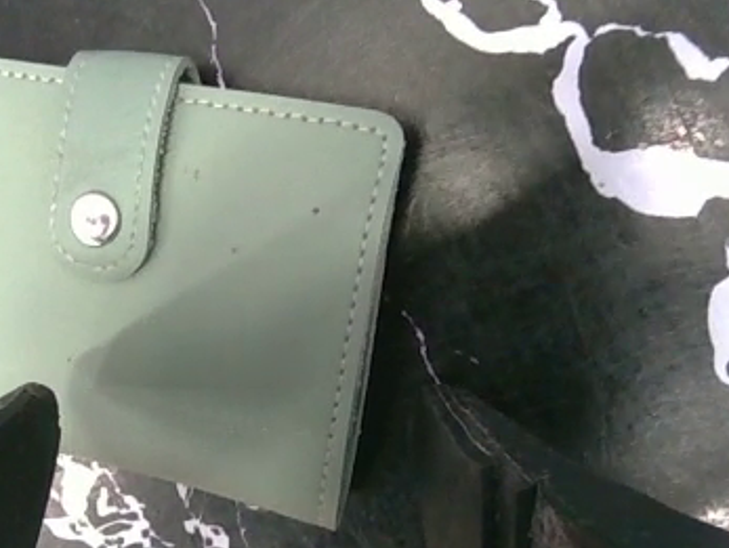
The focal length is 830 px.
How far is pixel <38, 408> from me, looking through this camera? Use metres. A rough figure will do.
0.13 metres.
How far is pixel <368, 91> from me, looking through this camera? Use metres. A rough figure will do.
0.15 metres.
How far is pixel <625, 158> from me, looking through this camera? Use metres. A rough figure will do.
0.15 metres.
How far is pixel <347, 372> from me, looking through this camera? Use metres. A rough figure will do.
0.15 metres.
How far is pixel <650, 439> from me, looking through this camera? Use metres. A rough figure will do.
0.15 metres.
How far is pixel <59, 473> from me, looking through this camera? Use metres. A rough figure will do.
0.18 metres.
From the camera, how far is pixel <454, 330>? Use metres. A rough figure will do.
0.16 metres.
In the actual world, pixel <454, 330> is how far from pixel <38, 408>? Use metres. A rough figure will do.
0.08 metres.
